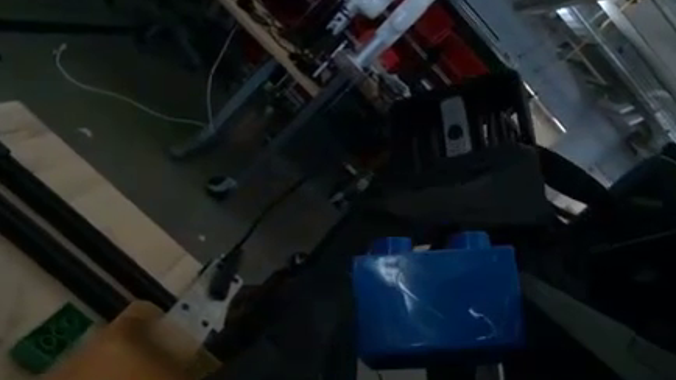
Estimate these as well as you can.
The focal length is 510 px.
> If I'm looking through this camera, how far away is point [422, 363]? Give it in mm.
92
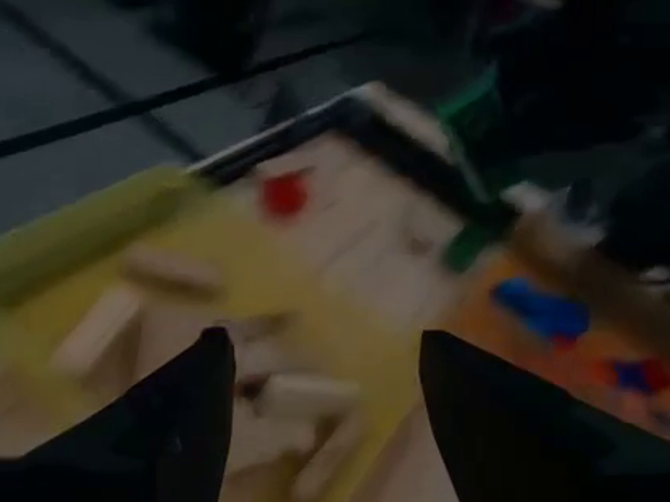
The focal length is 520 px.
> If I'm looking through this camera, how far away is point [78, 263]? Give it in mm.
373
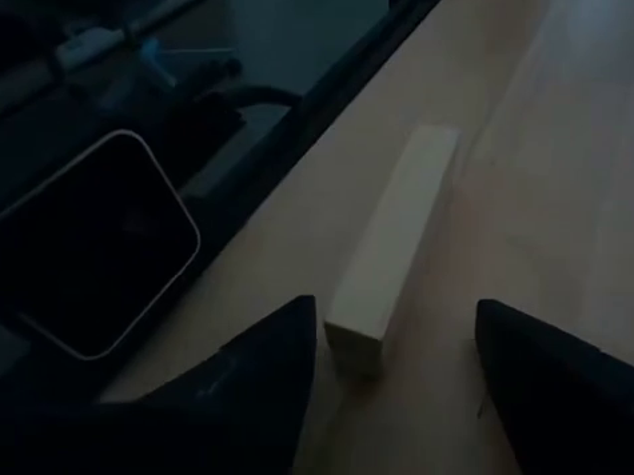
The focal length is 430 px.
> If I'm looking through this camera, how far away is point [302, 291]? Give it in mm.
126
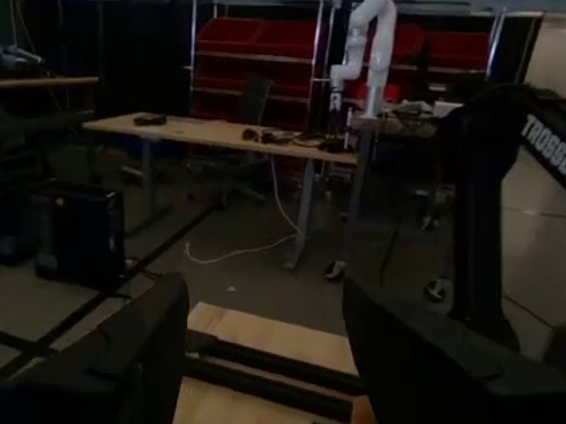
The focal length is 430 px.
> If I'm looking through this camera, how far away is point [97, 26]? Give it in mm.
4022
